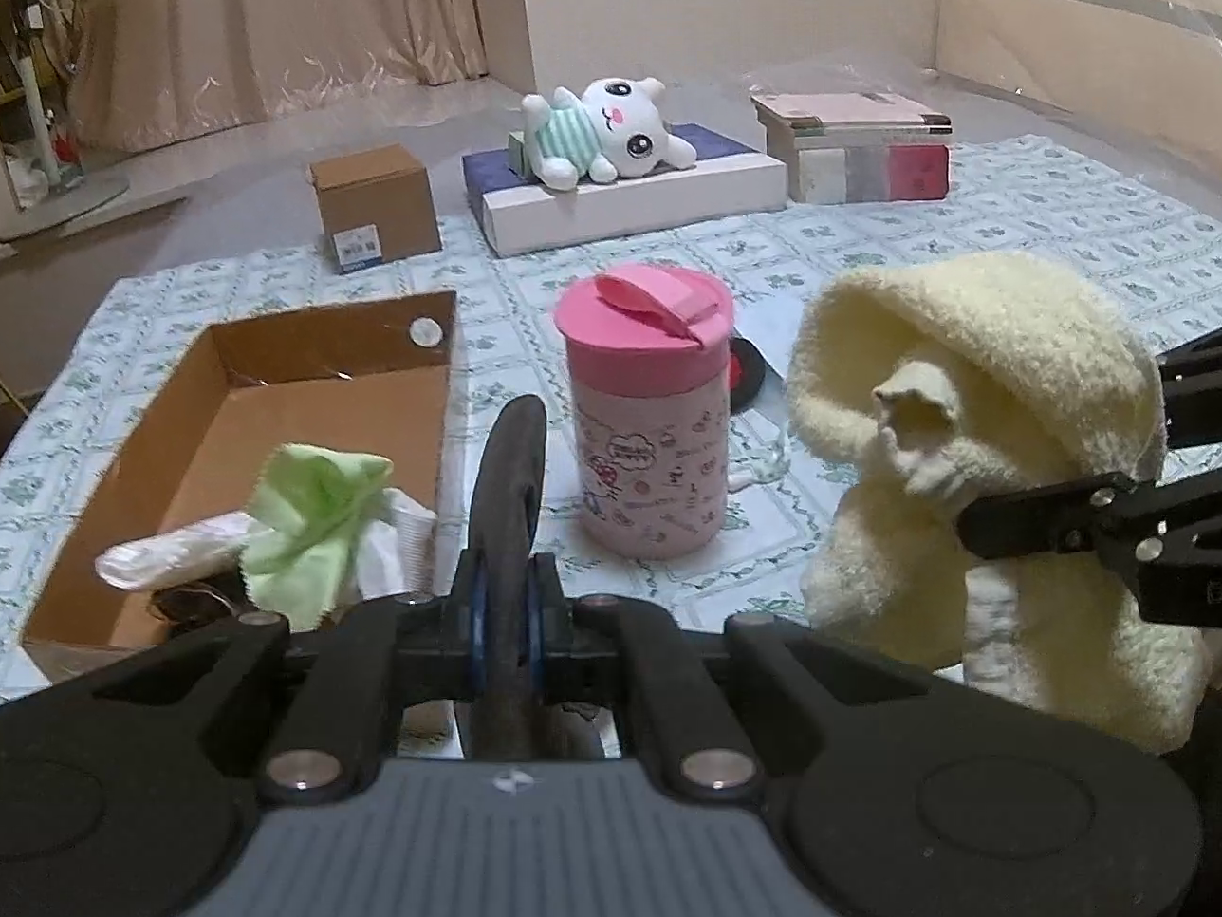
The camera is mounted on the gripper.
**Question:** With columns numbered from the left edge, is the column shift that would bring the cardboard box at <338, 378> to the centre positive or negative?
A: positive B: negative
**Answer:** A

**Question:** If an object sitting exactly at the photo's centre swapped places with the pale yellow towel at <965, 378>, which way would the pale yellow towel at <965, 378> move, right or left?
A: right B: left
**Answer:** B

